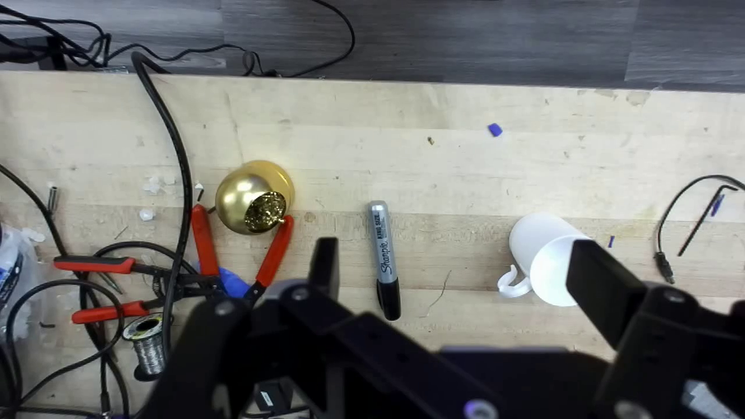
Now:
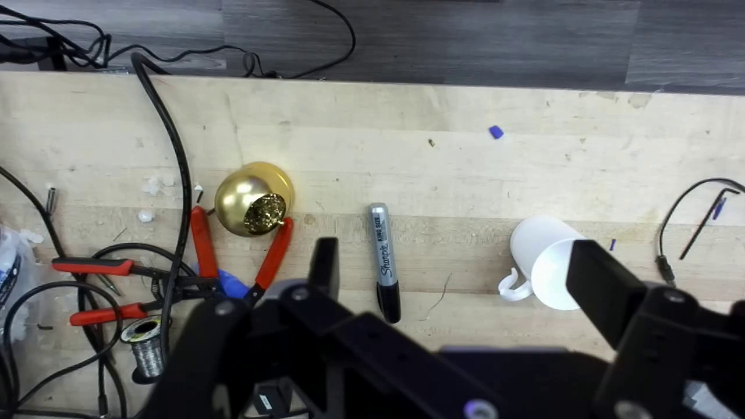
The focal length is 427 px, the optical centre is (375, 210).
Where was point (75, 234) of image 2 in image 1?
[77, 232]
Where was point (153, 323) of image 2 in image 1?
[155, 321]
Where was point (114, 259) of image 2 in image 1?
[115, 257]
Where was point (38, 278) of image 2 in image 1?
[40, 276]
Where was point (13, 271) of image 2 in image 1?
[15, 269]
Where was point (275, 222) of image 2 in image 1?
[275, 220]
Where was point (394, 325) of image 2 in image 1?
[394, 322]
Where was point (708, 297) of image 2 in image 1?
[706, 293]
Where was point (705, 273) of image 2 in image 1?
[703, 269]
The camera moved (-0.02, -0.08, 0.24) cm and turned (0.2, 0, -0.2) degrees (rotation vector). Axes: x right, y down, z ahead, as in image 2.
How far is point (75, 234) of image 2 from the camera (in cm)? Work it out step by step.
In image 1: (77, 232)
Lens distortion: small
Without the rotation = (77, 232) rotated by (-0.2, 0, 0.2) degrees = (77, 232)
Shift in x = 77 - 75 = 2 px, too small to triangulate
Depth by eye ≈ 46.6 cm
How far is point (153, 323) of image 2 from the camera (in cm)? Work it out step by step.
In image 1: (155, 321)
Lens distortion: small
Without the rotation = (155, 321) rotated by (-0.2, 0, 0.2) degrees = (154, 322)
Shift in x = 154 - 153 = 1 px, too small to triangulate
Depth by eye ≈ 47.2 cm
